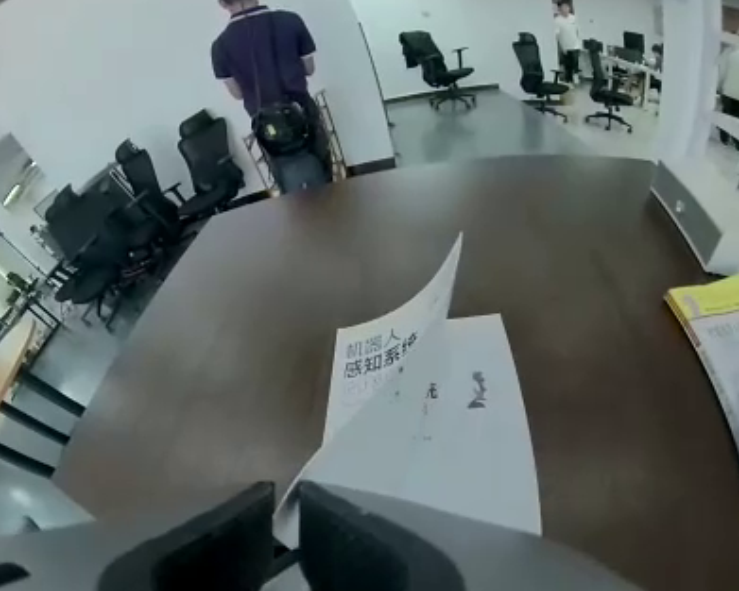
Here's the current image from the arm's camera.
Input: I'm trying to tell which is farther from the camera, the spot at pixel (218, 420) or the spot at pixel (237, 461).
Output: the spot at pixel (218, 420)
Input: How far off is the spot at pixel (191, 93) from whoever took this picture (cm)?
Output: 189.7 centimeters
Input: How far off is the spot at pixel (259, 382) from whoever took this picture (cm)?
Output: 31.0 centimeters
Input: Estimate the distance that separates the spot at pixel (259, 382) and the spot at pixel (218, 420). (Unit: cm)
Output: 6.9 centimeters
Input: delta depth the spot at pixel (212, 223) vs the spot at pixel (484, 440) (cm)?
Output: 47.0 centimeters
